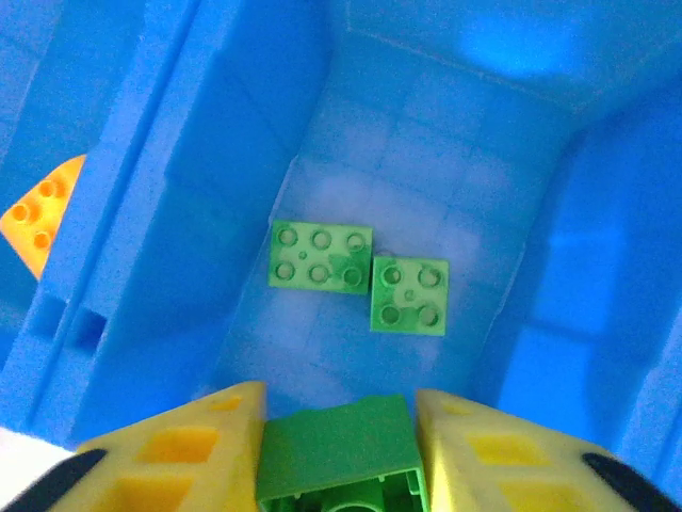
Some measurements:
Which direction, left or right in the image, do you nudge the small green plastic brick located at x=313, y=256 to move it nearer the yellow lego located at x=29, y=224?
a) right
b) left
b
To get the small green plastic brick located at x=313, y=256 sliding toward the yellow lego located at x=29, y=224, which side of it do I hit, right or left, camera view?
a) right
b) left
a
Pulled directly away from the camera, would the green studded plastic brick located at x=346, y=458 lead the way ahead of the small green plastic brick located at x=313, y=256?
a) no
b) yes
a
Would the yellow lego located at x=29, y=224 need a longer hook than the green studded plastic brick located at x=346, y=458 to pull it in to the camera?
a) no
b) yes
b
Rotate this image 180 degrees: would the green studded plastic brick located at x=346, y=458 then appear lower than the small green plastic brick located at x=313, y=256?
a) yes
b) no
b
